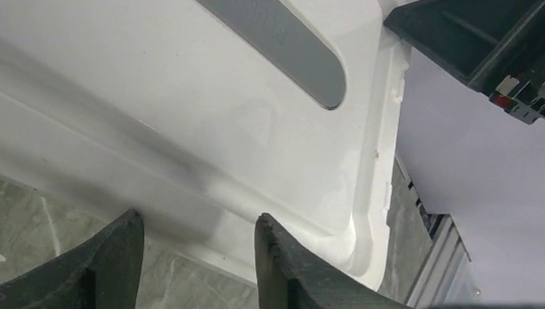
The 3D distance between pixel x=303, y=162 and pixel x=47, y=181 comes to 12.0 centimetres.
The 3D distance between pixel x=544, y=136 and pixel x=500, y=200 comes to 11.3 centimetres.
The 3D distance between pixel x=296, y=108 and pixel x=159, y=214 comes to 9.1 centimetres.
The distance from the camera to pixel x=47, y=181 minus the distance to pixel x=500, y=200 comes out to -51.1 centimetres.
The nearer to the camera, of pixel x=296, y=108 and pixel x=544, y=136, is pixel x=296, y=108.
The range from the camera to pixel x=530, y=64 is 23.1 centimetres.
